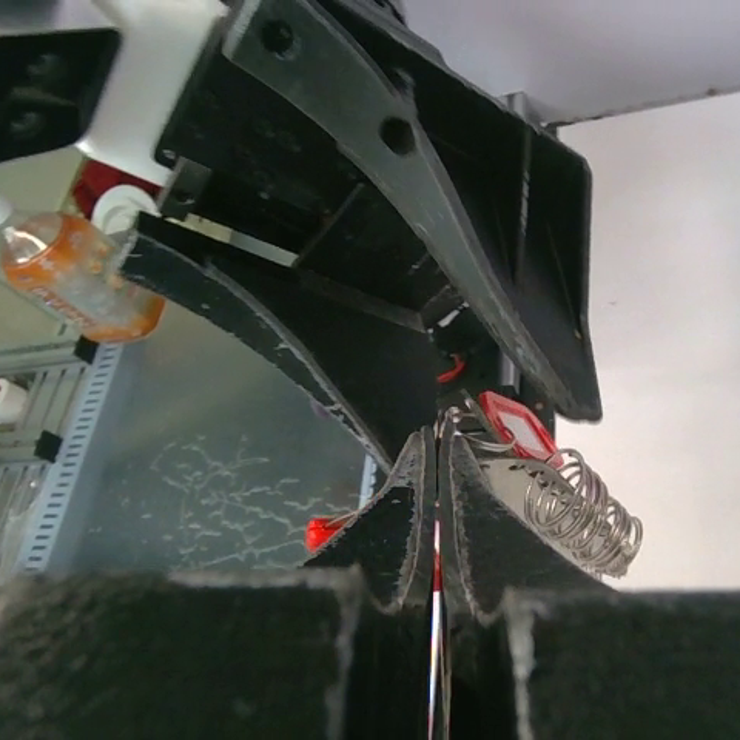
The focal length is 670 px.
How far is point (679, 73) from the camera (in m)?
0.703
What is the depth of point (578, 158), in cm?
19.0
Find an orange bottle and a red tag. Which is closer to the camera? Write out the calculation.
Orange bottle: at (60, 261), depth ≈ 63.9 cm
Red tag: at (514, 420), depth ≈ 17.2 cm
Compare the depths: 17.2 < 63.9
Answer: red tag
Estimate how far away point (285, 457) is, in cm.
60.9
